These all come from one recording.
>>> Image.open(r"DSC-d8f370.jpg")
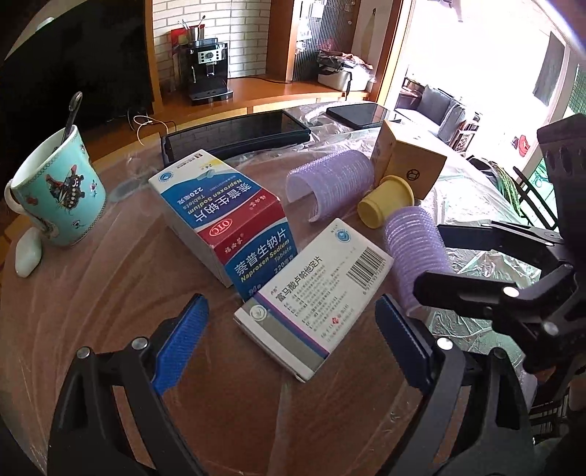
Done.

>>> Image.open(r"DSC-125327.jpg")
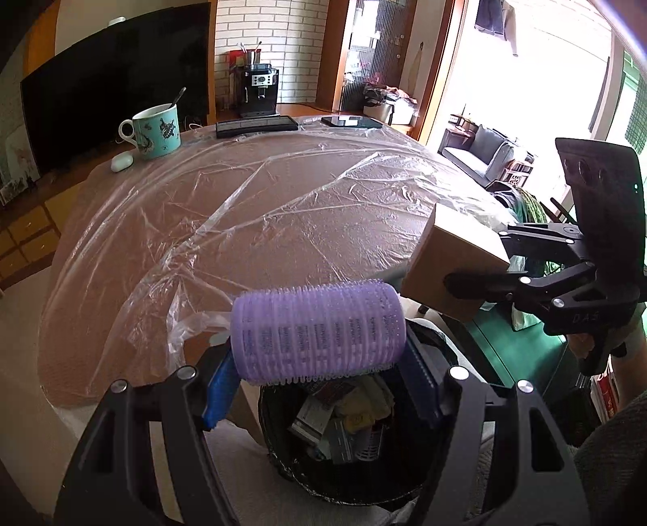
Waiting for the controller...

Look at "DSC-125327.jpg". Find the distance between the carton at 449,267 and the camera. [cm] 13.8
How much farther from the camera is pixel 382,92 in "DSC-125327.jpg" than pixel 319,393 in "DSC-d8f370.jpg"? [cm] 123.0
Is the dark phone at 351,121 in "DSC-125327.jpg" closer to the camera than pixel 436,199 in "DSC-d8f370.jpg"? no
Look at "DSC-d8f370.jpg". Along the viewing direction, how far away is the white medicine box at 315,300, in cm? 11.4
